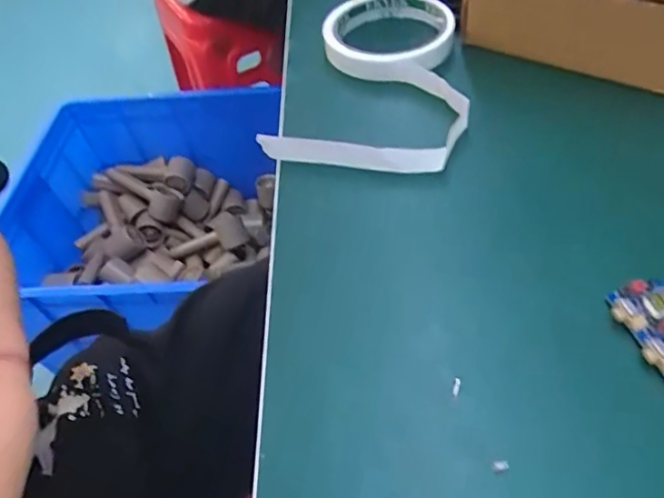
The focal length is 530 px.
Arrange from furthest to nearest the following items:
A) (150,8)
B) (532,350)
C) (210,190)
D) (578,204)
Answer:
(150,8) → (210,190) → (532,350) → (578,204)

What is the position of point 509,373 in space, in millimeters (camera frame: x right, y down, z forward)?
(128, 89, 369)

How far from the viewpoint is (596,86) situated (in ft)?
1.090

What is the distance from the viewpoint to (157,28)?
2.013 m

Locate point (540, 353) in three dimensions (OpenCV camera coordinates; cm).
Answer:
(14.7, 7.4, 36.0)

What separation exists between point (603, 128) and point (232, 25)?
2.662ft

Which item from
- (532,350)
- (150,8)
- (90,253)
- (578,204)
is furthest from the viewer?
(150,8)

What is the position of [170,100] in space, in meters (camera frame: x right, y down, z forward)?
(-0.306, -0.281, 1.051)

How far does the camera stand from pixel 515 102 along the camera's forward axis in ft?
1.085

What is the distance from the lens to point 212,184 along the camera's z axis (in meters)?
1.128

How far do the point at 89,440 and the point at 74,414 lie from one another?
0.063ft

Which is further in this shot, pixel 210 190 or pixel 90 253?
pixel 210 190

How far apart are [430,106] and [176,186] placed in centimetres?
80.8

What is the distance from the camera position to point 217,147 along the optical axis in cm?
107.8

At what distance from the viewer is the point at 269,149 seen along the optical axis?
32.5 cm

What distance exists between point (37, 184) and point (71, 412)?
77.6cm

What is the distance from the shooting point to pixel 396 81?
1.182ft

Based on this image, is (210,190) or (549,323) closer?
(549,323)

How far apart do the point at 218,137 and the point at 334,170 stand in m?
0.794

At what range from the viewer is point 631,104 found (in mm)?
317

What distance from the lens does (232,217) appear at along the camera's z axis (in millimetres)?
1092

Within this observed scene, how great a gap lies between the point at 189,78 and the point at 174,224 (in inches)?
11.28

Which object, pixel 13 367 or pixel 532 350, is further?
pixel 532 350
